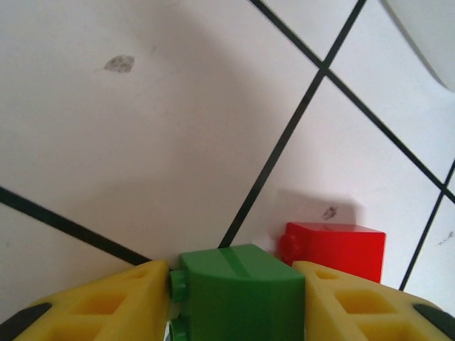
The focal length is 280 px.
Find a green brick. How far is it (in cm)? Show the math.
Pixel: (242, 291)
Endpoints: (170, 292), (304, 292)
Apparent size = 304 - 170 = 134 px
Physical size ≈ 3.8 cm
Distance from the camera = focal length · physical size / apparent size = 280 · 3.8 / 134 = 7.9 cm
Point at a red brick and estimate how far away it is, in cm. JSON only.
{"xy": [334, 249], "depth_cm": 10.3}
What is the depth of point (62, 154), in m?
0.08
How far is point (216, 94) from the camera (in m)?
0.10
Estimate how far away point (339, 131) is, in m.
0.12
